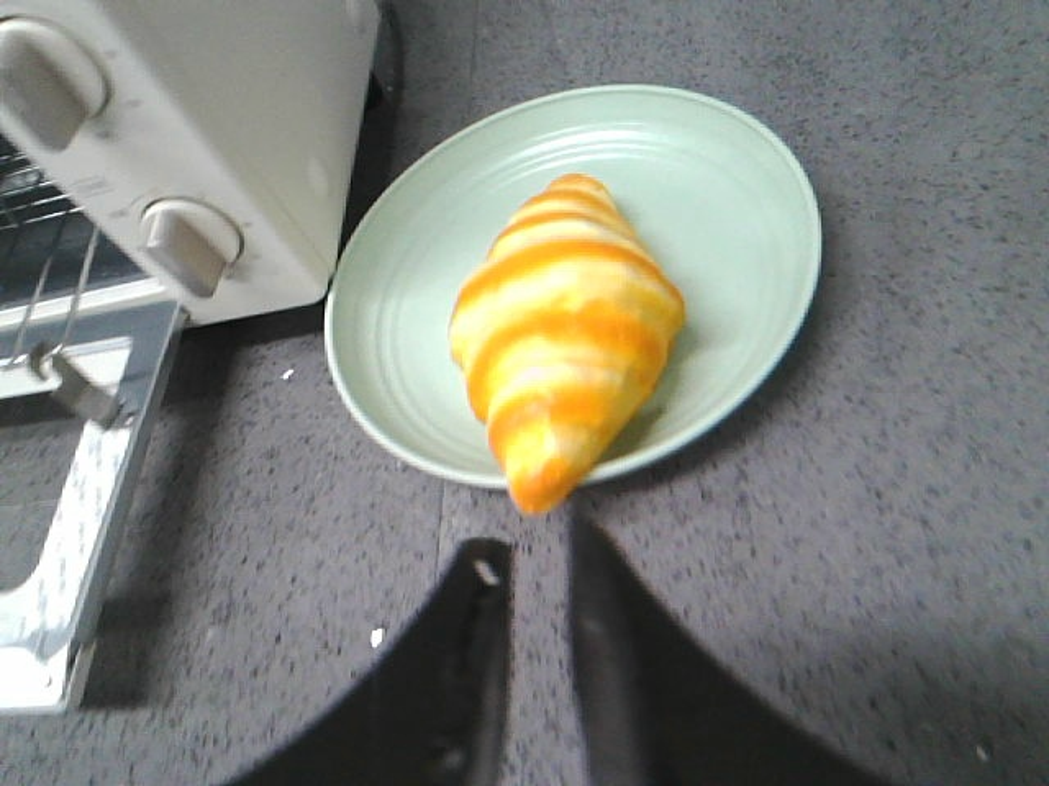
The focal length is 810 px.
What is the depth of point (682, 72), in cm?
39.3
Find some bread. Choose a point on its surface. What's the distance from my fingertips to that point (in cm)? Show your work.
Where the fingertips would meet: at (540, 595), depth ≈ 11.7 cm
Bread: at (566, 320), depth ≈ 25.3 cm
Ahead = object depth − fingertip depth = 25.3 − 11.7 = 13.6 cm
Right of the fingertips ≈ 1.2 cm
Down from the fingertips ≈ -4.9 cm
Straight-line distance = √(ahead² + right² + down²) = √(13.6² + 1.2² + (-4.9)²) = 14.5 cm
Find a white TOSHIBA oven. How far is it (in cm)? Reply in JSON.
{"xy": [181, 140], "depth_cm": 26.8}
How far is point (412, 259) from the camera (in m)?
0.362
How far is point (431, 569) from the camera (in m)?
0.288
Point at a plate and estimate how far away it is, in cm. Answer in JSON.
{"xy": [715, 195], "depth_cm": 33.2}
